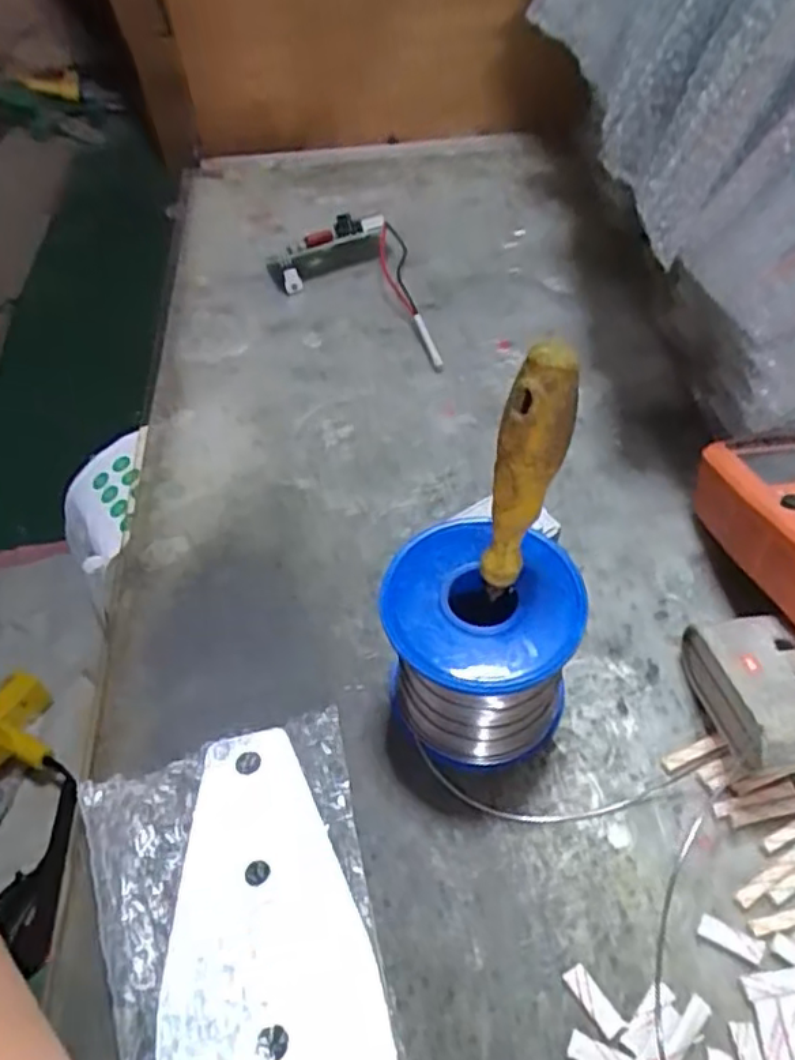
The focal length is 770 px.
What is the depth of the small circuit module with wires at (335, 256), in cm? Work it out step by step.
Edges: (266, 265), (440, 353)
Actual span ≈ 11.2 cm
Apparent span = √((440 - 266)² + (353 - 265)²) = 195 px
Distance = focal length · actual span / apparent span = 770 · 11.2 / 195 = 44.2 cm
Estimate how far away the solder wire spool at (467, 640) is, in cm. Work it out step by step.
Edges: (482, 520), (482, 767)
Actual span ≈ 8.5 cm
Apparent span = 767 - 520 = 247 px
Distance = focal length · actual span / apparent span = 770 · 8.5 / 247 = 26.5 cm
